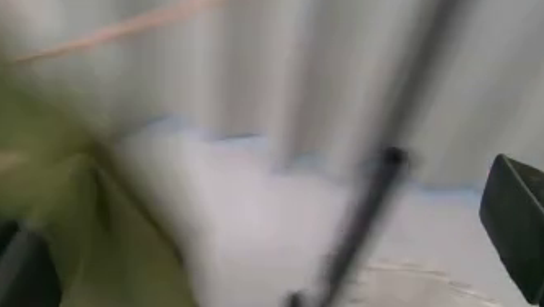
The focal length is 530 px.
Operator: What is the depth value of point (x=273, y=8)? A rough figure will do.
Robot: That's 108 centimeters.
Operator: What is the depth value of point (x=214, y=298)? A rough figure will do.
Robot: That's 115 centimeters.
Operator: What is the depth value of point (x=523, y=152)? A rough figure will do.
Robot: That's 125 centimeters.
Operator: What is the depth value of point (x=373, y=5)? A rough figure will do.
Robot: That's 103 centimeters.
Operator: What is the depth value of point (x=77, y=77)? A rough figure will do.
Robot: That's 135 centimeters.
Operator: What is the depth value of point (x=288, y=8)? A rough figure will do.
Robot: That's 105 centimeters.
